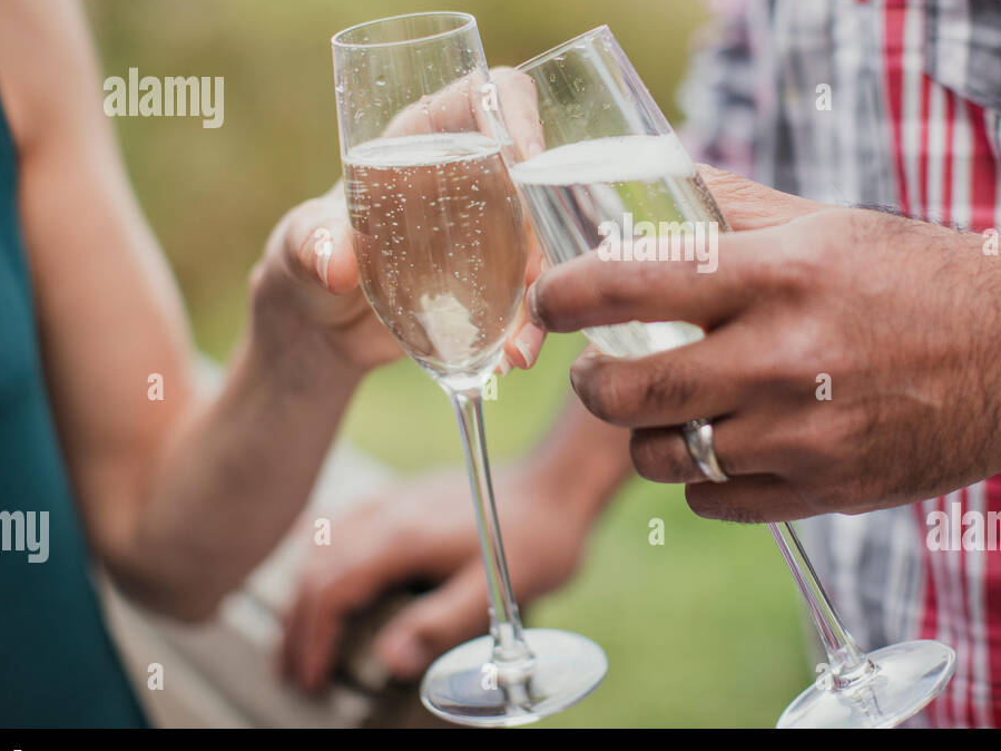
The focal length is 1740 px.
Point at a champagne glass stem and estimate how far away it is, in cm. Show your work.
Position in the image: (489, 533)
Edges: (463, 390), (514, 665)
Size in the image = √((514 - 463)² + (665 - 390)²) = 280 px
True size ≈ 8.6 cm
Distance from the camera = focal length × true size / size in the image = 1740 × 8.6 / 280 = 53.4 cm
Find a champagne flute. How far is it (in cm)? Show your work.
Position in the image: (447, 308)
Edges: (401, 18), (522, 720)
Size in the image = √((522 - 401)² + (720 - 18)²) = 712 px
True size ≈ 20.9 cm
Distance from the camera = focal length × true size / size in the image = 1740 × 20.9 / 712 = 51.1 cm
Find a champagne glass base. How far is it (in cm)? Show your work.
Position in the image: (519, 691)
Edges: (422, 696), (606, 663)
Size in the image = √((606 - 422)² + (696 - 663)²) = 187 px
True size ≈ 5.7 cm
Distance from the camera = focal length × true size / size in the image = 1740 × 5.7 / 187 = 53.0 cm
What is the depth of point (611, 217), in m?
0.468
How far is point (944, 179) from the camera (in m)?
0.634
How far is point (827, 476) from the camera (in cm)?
47.8
